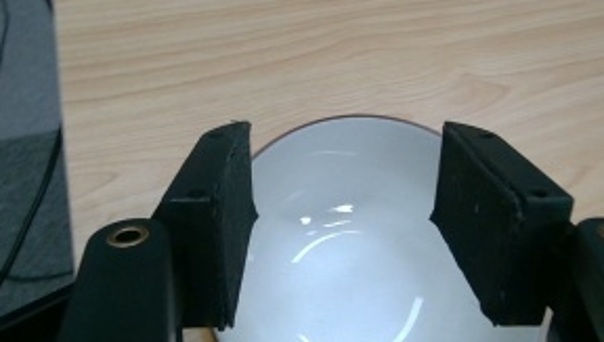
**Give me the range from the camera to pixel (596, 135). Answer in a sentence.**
Pixel (596, 135) has a depth from the camera of 26.5 cm.

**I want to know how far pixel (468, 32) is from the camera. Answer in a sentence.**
Relative to the camera, pixel (468, 32) sits at a depth of 29.8 cm.

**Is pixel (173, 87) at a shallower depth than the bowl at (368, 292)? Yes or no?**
no

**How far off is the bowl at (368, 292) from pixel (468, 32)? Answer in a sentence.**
The direct distance between pixel (468, 32) and the bowl at (368, 292) works out to 19.0 cm.

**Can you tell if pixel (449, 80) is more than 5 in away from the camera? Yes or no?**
yes

